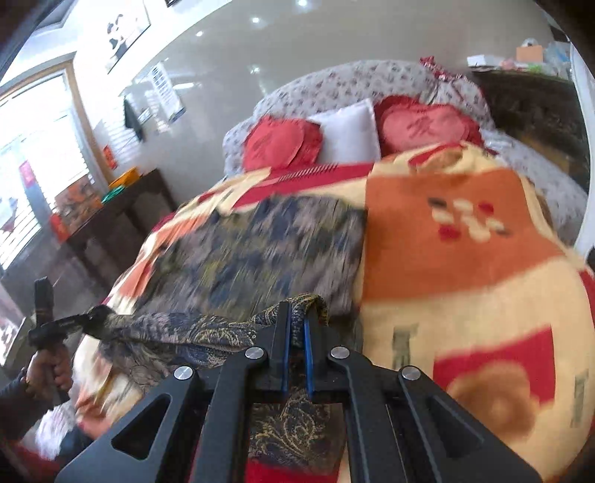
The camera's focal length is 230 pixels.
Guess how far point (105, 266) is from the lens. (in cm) Roughly 157.3 cm.
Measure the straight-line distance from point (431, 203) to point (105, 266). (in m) Roughly 2.386 m.
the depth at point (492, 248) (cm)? Roughly 21.7 cm.
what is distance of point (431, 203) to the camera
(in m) Roughly 0.305 m.
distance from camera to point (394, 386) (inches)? Roughly 2.5 in.
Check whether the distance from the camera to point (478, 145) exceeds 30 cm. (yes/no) Yes.
